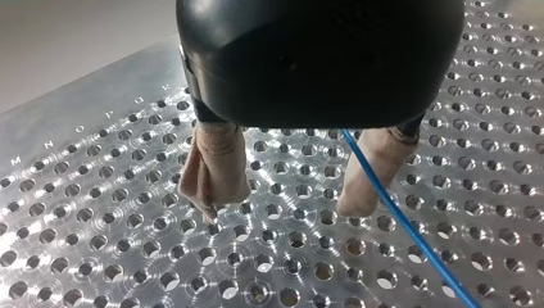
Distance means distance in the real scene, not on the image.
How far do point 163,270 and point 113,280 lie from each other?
0.024 m

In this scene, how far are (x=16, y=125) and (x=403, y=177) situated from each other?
0.242m

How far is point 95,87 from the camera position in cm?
26.9

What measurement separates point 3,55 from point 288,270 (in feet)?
0.917

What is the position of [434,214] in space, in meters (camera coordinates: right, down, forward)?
(0.079, 0.024, 0.195)

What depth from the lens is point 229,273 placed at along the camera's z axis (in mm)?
183

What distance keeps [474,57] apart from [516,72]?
28mm

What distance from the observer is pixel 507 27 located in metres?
0.280

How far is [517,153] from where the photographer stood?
0.214 m

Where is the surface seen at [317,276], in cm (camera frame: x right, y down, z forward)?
(1.9, 5.1, 18.0)

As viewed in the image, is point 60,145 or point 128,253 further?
point 60,145

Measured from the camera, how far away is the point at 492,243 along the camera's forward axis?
0.604 ft

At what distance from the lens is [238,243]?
0.632 ft

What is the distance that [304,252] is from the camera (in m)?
0.187

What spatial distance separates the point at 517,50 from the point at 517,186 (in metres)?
0.116

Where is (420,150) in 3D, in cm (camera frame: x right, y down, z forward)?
(8.1, -0.9, 21.9)

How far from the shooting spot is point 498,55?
0.859 feet

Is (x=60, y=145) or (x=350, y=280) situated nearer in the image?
(x=350, y=280)

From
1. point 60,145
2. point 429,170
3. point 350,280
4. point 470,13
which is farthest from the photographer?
point 470,13

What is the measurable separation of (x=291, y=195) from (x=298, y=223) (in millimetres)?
17

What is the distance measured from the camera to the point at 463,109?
23.6 centimetres

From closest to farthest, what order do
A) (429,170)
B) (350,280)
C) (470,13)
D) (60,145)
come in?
(350,280) < (429,170) < (60,145) < (470,13)

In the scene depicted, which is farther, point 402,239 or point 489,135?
point 489,135
